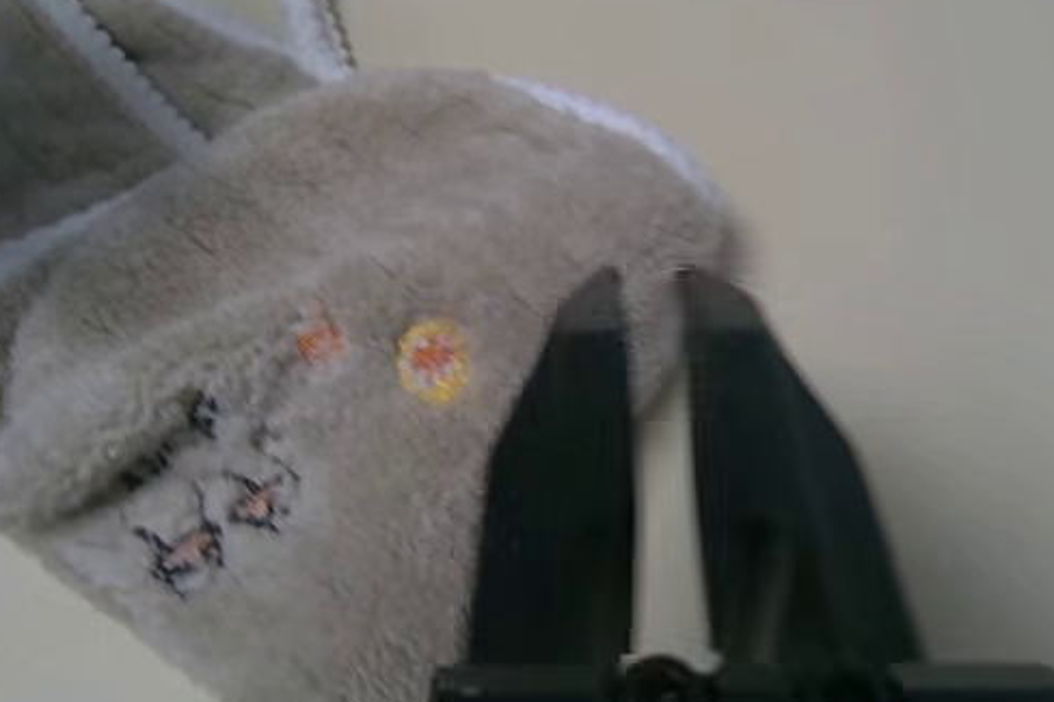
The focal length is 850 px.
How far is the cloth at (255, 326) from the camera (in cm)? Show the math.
True size ≈ 12.6 cm
Edges: (128, 624), (364, 74)
Size in pixels = √((364 - 128)² + (624 - 74)²) = 598 px
Distance = focal length · true size / size in pixels = 850 · 12.6 / 598 = 17.9 cm
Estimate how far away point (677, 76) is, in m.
0.233
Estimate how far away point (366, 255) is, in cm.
18.8
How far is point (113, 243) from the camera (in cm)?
19.0
